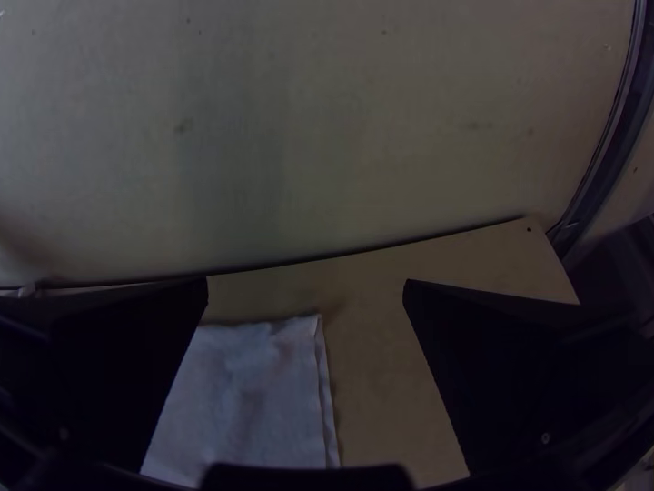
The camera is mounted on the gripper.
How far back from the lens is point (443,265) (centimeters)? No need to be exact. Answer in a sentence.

From the lens, point (443,265) is about 33 cm away.

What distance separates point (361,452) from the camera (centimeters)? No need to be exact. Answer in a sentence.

Relative to the camera, point (361,452) sits at a depth of 23 cm.

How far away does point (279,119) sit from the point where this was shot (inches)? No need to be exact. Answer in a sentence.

The distance from the camera to point (279,119) is 9 in.

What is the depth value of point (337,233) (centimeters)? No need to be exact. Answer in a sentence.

The camera is separated from point (337,233) by 34 cm.

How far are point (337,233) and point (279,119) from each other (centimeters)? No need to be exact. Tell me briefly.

Straight-line distance, point (337,233) to point (279,119): 15 cm.

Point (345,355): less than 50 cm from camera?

yes

